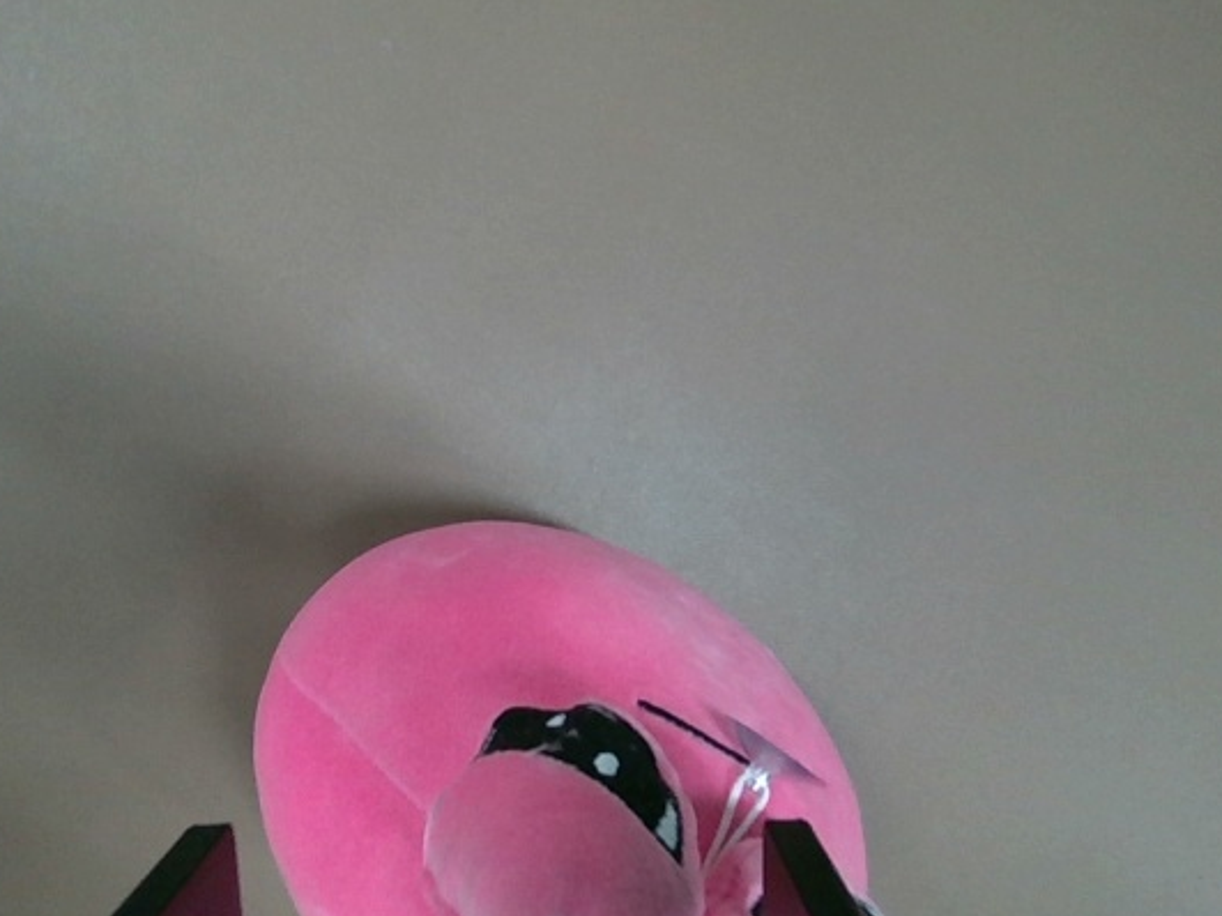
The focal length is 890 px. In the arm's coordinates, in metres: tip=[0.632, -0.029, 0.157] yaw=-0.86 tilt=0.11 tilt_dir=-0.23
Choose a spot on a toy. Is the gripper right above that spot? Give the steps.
Toy: at (525, 746)
Where the gripper would land: (501, 838)
Error right in the image ≈ 0.005 m
Error up in the image ≈ 0.017 m
Image right, in the arm's axes = (cos(yaw), sin(yaw)) = (cos(-0.86), sin(-0.86)) = (0.652, -0.758)
Image up, in the arm's axes = (-sin(yaw), cos(yaw)) = (0.758, 0.652)
Move = error right × image right + error up × image up = 0.005 × (0.652, -0.758) + 0.017 × (0.758, 0.652) = (0.016, 0.007) m
Target = tip + move = (0.632, -0.029) + (0.016, 0.007) = (0.648, -0.022) m
Length of the move = √(0.016² + 0.007²) = 0.017 m
Lined up (within 0.02 m)? 0.017 < 0.02, so yes
